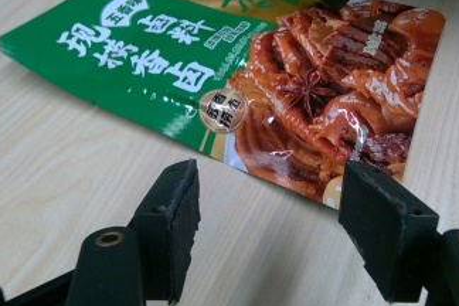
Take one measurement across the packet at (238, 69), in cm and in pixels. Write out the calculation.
True size ≈ 23.5 cm
Endpoints: (41, 15), (416, 118)
Size in the image = √((416 − 41)² + (118 − 15)²) = 389 px
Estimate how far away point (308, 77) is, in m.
0.169
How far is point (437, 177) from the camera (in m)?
0.149
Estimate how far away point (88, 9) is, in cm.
20.0
